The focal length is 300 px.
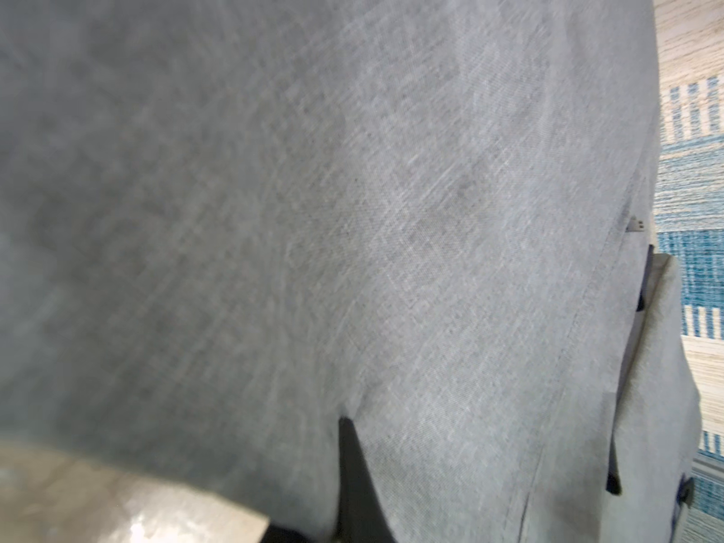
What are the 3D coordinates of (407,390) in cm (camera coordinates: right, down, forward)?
(1.6, 4.2, 11.7)

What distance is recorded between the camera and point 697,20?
0.348m

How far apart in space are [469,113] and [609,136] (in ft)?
0.503

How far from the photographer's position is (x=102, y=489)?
0.079 metres

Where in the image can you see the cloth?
(335,235)

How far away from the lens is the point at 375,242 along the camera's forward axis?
100mm

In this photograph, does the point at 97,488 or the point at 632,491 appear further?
the point at 632,491

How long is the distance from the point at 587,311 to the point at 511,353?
0.299 ft

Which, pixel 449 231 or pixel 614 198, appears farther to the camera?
pixel 614 198

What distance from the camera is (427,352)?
0.389 ft

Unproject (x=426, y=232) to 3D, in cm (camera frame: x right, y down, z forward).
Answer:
(2.2, -1.3, 10.8)

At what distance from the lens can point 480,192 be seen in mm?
121

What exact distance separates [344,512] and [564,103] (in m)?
0.191

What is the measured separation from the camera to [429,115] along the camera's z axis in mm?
103

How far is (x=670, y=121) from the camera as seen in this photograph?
0.411 m

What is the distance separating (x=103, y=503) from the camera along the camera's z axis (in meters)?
0.080

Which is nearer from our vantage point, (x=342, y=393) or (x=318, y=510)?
(x=318, y=510)

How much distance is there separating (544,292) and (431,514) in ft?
0.364
